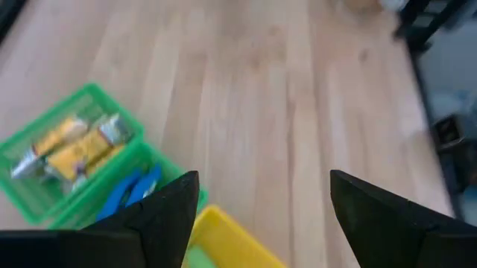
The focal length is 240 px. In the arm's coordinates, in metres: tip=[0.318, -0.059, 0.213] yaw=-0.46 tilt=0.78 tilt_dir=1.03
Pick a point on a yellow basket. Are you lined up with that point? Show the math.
Yellow basket: at (226, 240)
Going straight down, the gripper lands at: (234, 222)
Gap right in the image ≈ -0.009 m
Gap up in the image ≈ -0.021 m
Image right, in the arm's axes = (cos(yaw), sin(yaw)) = (cos(-0.46), sin(-0.46)) = (0.896, -0.444)
Image up, in the arm's axes = (-sin(yaw), cos(yaw)) = (0.444, 0.896)
Move = gap right × image right + gap up × image up = -0.009 × (0.896, -0.444) + (-0.021) × (0.444, 0.896) = (-0.017, -0.015) m
Target = tip + move = (0.318, -0.059) + (-0.017, -0.015) = (0.301, -0.074) m
Length of the move = √((-0.017)² + (-0.015)²) = 0.023 m
Lined up (within 0.02 m)? 0.023 ≥ 0.02, so no
